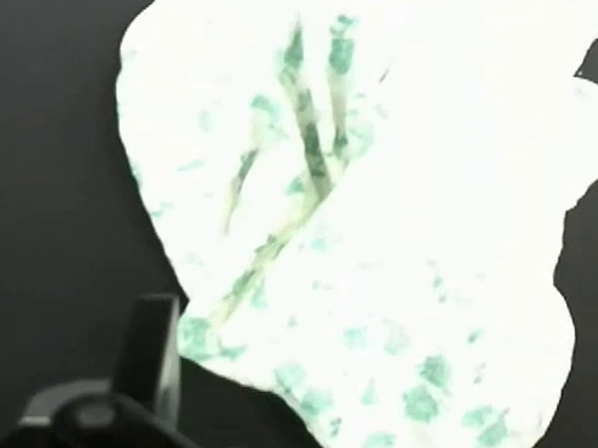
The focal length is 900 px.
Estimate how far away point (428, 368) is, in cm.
30.1
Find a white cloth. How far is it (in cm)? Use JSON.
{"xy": [377, 156], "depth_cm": 27.1}
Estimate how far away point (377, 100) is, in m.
0.279
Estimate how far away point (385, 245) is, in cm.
27.9
